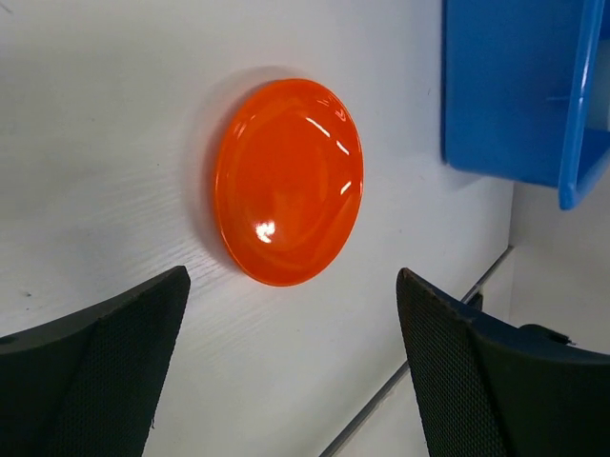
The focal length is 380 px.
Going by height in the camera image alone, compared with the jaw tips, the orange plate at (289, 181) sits higher.
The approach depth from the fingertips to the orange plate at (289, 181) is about 5 inches.
